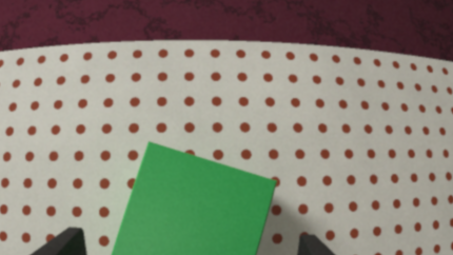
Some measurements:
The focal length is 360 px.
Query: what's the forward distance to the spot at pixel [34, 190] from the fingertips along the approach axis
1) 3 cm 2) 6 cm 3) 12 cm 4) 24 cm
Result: 1) 3 cm
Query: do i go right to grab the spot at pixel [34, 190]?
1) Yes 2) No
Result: 2) No
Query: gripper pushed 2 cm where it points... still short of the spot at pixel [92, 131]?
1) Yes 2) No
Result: 1) Yes
